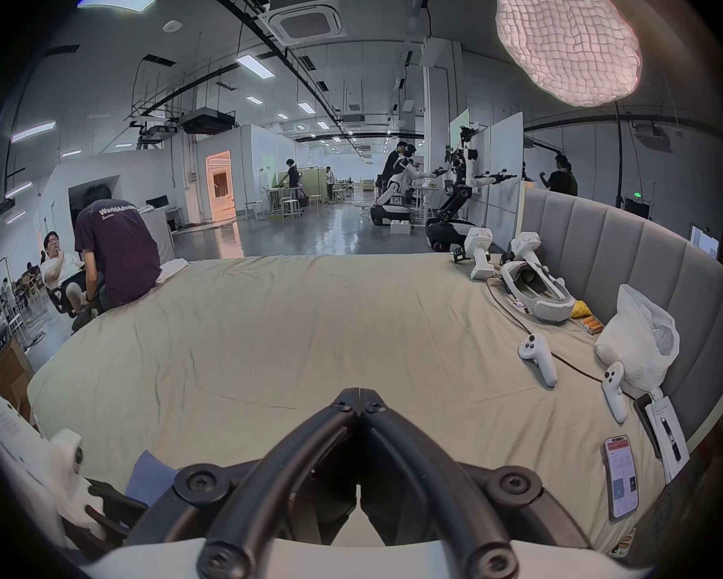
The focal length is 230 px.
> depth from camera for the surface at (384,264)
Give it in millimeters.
899 millimeters
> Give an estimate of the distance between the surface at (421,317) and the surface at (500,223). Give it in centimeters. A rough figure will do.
278 centimeters
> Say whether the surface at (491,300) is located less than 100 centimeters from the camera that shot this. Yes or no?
Yes
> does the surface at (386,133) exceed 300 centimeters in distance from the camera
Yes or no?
Yes
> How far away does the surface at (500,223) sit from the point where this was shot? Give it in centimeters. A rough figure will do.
255 centimeters
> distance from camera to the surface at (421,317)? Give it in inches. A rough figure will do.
22 inches
